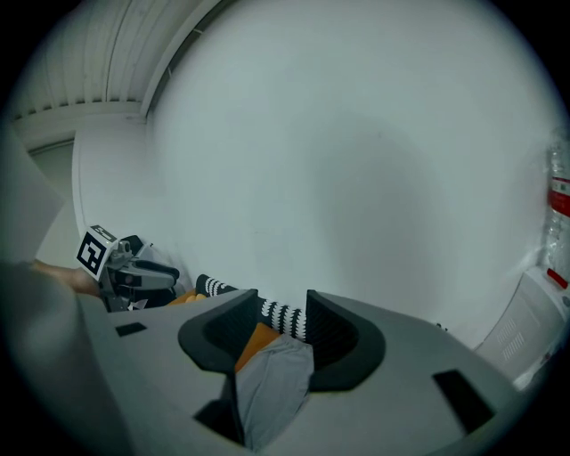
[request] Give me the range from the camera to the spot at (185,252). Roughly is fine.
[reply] 117 cm
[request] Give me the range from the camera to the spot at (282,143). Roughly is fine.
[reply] 39 cm
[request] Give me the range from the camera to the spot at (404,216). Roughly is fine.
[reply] 28 cm
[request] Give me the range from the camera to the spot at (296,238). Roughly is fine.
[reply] 46 cm
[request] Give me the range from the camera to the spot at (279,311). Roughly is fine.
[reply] 57 cm
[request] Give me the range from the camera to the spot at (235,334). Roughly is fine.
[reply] 7 cm
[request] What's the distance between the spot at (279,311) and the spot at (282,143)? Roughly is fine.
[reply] 69 cm
